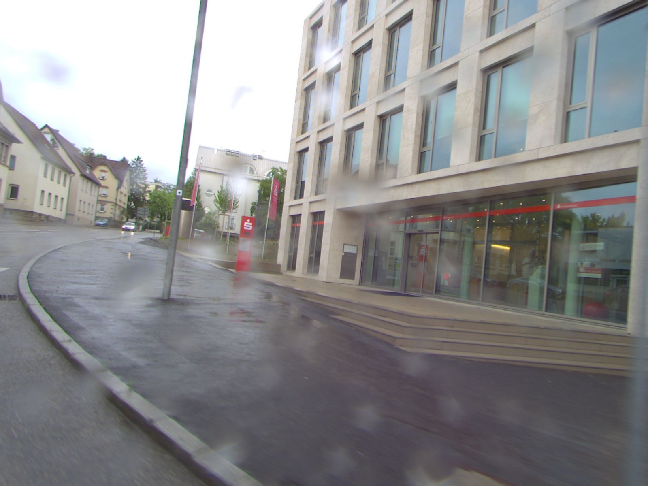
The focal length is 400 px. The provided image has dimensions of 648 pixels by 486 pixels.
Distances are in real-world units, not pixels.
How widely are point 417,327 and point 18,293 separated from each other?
276 inches

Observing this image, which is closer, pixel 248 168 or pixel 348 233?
pixel 348 233

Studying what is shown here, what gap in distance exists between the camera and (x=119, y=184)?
83.2 meters

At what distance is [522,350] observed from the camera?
6.59m

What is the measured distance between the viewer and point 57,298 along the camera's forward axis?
22.7 ft

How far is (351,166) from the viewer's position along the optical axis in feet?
62.6

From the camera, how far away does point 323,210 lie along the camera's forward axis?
20755 mm

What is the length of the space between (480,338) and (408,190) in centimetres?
876

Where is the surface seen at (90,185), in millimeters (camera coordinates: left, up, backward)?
(36411, 8627, -65678)

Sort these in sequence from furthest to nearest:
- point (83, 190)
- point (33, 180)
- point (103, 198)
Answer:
1. point (103, 198)
2. point (83, 190)
3. point (33, 180)

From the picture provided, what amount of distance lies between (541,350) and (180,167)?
7428 mm

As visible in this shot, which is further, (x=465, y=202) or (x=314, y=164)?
(x=314, y=164)

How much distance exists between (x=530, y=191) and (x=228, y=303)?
889 centimetres

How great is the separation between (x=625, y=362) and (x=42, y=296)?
10.1 metres

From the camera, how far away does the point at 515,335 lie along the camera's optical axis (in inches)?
273

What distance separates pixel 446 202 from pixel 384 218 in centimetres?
618

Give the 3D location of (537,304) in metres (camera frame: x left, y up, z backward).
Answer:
(-6.00, -1.67, -10.81)

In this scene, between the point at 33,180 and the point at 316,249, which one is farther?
the point at 33,180

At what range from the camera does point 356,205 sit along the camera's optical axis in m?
17.9

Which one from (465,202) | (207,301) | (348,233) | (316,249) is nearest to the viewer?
(207,301)

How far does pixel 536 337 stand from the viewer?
694 centimetres

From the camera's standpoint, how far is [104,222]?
75108 millimetres

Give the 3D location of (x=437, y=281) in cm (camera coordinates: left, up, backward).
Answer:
(-420, -136, -1447)
